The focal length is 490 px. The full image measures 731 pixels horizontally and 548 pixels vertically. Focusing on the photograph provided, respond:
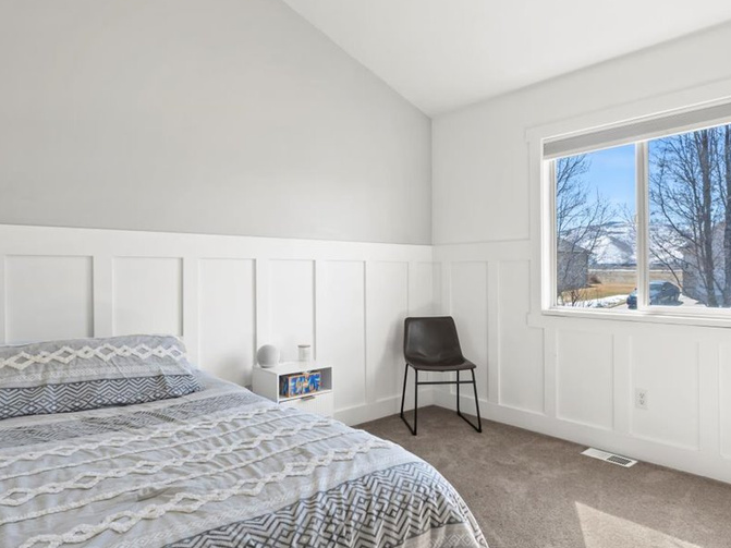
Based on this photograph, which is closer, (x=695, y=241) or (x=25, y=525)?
(x=25, y=525)

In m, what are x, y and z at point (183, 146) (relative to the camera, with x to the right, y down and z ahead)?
(-1.08, -0.75, 2.90)

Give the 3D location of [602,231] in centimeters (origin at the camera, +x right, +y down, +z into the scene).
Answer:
(163, -29, 338)

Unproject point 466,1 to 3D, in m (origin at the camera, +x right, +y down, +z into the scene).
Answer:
(0.61, -1.64, 2.99)

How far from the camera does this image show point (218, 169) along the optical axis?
305cm

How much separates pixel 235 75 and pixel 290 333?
1.71 m

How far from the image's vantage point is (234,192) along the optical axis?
3108 mm

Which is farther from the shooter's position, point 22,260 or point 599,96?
point 599,96

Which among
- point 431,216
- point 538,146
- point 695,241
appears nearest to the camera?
point 695,241

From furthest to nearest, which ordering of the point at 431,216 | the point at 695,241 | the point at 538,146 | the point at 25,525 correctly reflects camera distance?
the point at 431,216 > the point at 538,146 > the point at 695,241 > the point at 25,525

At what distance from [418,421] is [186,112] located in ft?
8.86

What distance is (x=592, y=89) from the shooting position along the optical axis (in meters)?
3.24

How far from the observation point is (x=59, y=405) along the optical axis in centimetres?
190

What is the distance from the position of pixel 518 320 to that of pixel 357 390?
1.31m

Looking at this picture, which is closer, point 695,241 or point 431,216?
point 695,241

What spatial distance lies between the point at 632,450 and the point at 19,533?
3.17 meters

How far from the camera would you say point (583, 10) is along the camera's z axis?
2821 mm

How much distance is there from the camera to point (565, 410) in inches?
132

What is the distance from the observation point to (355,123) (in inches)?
148

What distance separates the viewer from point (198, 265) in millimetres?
2914

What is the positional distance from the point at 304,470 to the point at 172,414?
2.49 feet

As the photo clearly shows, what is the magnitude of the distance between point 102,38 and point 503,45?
239 cm

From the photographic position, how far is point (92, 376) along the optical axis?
6.65ft
